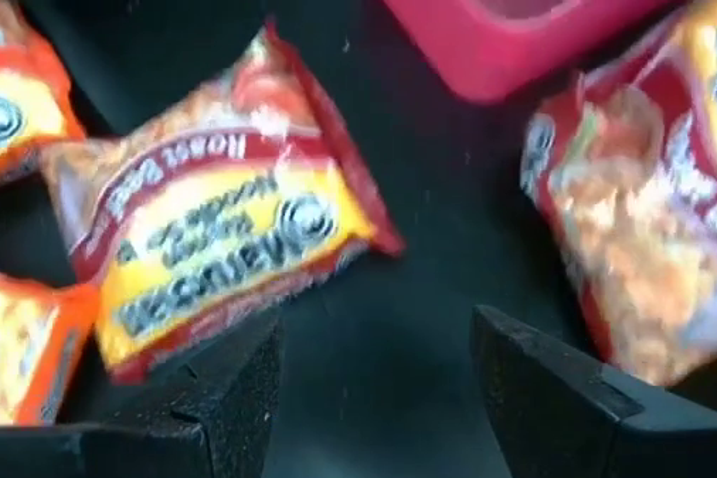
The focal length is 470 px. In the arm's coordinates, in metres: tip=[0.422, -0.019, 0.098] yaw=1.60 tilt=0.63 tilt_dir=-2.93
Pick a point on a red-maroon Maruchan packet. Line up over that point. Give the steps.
Red-maroon Maruchan packet: at (661, 176)
Where the gripper would land: (403, 352)
Offset right in the picture ≈ 0.093 m
Offset up in the picture ≈ 0.057 m
Picture right, in the arm's axes = (cos(yaw), sin(yaw)) = (cos(1.60), sin(1.60)) = (-0.029, 1.000)
Picture up, in the arm's axes = (-sin(yaw), cos(yaw)) = (-1.000, -0.029)
Move = offset right × picture right + offset up × picture up = 0.093 × (-0.029, 1.000) + 0.057 × (-1.000, -0.029) = (-0.060, 0.091) m
Target = tip + move = (0.422, -0.019) + (-0.060, 0.091) = (0.362, 0.072) m
Distance to move = √((-0.060)² + 0.091²) = 0.109 m
Lined up before the move (within 0.02 m)? 0.109 ≥ 0.02, so no
